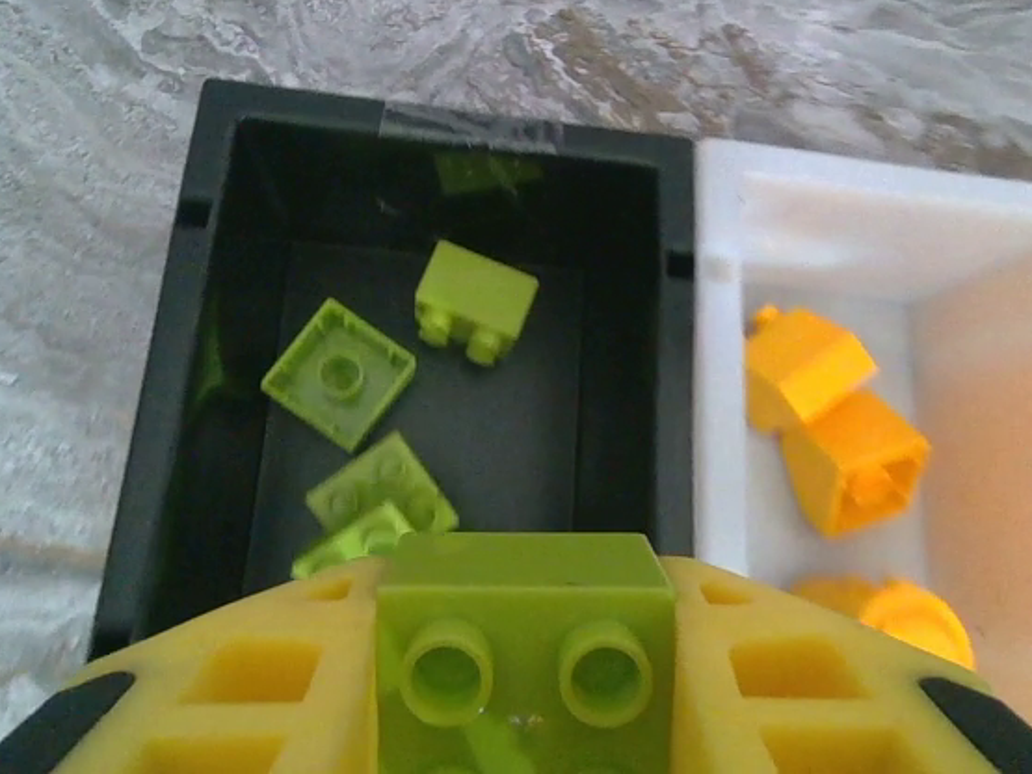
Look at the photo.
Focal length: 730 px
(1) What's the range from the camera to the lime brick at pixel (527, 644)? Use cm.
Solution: Measured from the camera, the lime brick at pixel (527, 644) is 6.9 centimeters away.
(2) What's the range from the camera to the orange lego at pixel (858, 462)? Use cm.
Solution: Measured from the camera, the orange lego at pixel (858, 462) is 21.5 centimeters away.
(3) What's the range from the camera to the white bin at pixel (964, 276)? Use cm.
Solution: Measured from the camera, the white bin at pixel (964, 276) is 23.0 centimeters away.
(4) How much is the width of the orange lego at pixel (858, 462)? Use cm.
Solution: The orange lego at pixel (858, 462) has a width of 4.2 centimeters.
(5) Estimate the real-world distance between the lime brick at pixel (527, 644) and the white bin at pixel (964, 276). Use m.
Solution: The real-world distance between the lime brick at pixel (527, 644) and the white bin at pixel (964, 276) is approximately 0.220 meters.
